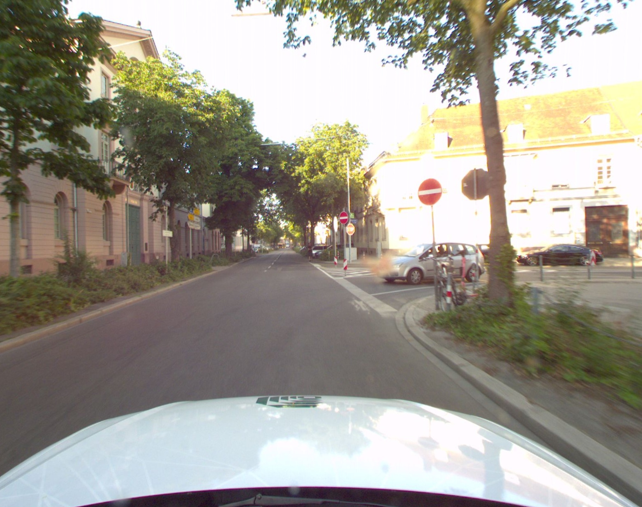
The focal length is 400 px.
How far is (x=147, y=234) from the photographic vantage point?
1225 inches

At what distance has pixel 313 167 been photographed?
3846cm

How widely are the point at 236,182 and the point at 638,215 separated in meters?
29.4

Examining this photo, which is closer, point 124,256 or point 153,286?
point 153,286

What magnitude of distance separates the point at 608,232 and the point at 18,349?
34.9 m

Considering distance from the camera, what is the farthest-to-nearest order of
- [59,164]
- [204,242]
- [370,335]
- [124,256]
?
1. [204,242]
2. [124,256]
3. [59,164]
4. [370,335]

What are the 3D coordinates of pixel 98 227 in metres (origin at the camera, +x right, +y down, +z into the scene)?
(-13.02, -1.49, 21.92)

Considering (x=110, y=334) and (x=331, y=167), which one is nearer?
(x=110, y=334)

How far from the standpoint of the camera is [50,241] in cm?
1817

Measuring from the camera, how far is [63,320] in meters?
8.20

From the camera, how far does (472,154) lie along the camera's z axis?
32.3 metres

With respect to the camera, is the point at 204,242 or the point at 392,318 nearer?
the point at 392,318

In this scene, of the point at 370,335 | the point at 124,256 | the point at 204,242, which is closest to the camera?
the point at 370,335

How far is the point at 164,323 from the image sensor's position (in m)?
8.11

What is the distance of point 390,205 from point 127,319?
89.4 ft

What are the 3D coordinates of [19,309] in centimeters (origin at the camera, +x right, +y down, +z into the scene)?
(-589, 107, 724)

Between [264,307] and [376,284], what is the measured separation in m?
5.94

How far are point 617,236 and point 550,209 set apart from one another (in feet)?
14.8

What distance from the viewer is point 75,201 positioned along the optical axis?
797 inches

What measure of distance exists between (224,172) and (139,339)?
33996mm

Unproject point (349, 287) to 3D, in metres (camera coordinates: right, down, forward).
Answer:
(0.88, 1.13, 13.57)

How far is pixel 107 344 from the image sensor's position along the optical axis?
20.7 feet

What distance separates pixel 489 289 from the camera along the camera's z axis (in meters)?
7.11
